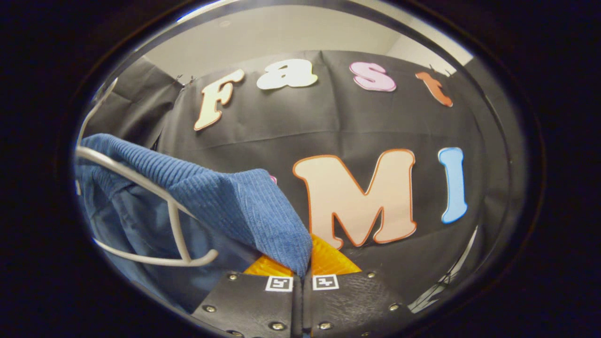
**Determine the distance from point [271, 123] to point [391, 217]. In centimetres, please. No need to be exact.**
49 cm

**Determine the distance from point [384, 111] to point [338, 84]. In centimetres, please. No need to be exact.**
21 cm

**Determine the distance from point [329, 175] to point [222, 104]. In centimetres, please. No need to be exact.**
56 cm

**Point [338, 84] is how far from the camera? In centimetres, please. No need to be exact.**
46 cm

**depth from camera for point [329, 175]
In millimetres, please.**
379 mm

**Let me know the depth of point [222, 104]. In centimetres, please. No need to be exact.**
52 cm

